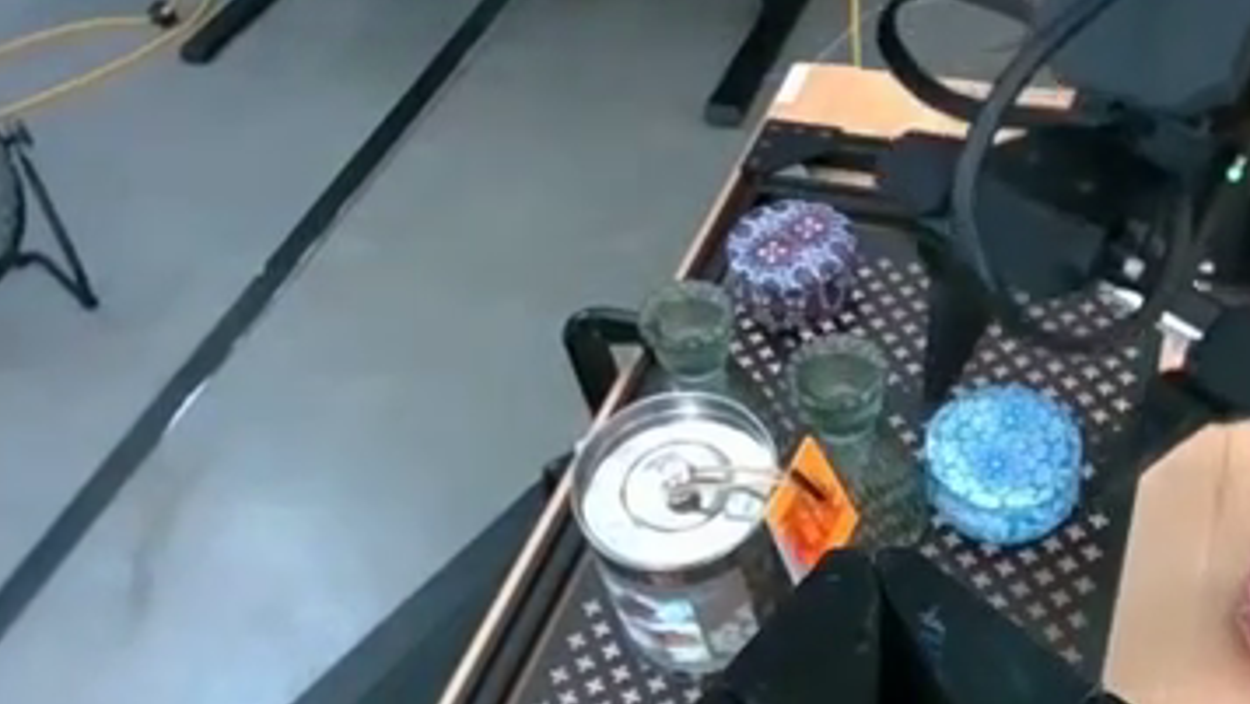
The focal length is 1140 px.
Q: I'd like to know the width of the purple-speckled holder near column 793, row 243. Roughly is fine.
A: Best guess: 6 cm.
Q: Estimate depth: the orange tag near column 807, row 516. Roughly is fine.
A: It's roughly 41 cm from the lens.
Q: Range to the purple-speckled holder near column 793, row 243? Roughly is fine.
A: It's roughly 55 cm from the lens.
